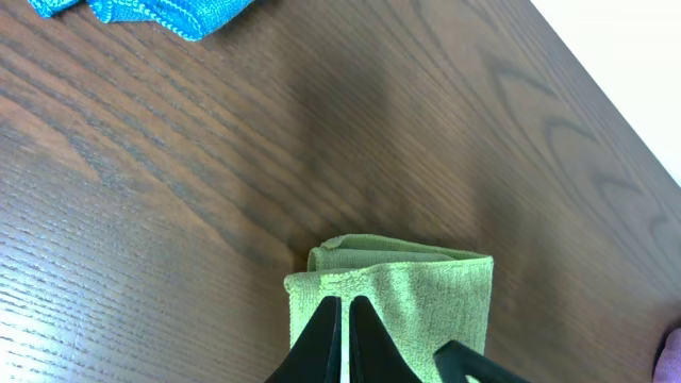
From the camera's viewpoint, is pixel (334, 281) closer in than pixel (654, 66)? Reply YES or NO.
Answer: YES.
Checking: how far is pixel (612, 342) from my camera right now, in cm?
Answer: 38.4 centimetres.
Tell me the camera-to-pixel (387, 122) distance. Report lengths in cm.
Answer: 26.0 centimetres.
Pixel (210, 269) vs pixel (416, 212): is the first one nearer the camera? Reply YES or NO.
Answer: YES.
